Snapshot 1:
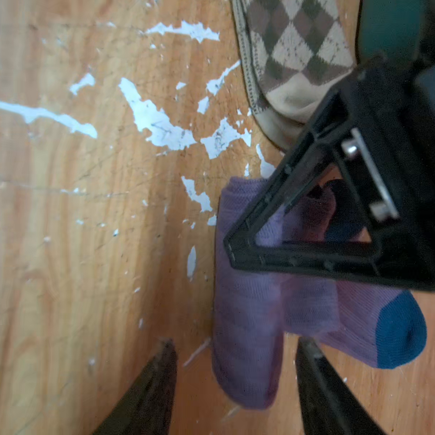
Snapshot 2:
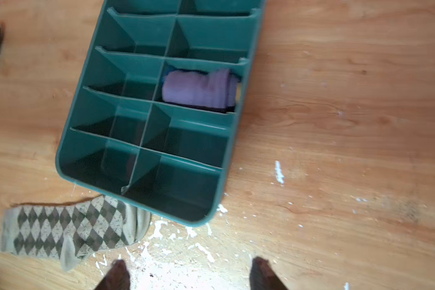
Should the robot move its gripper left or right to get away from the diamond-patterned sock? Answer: right
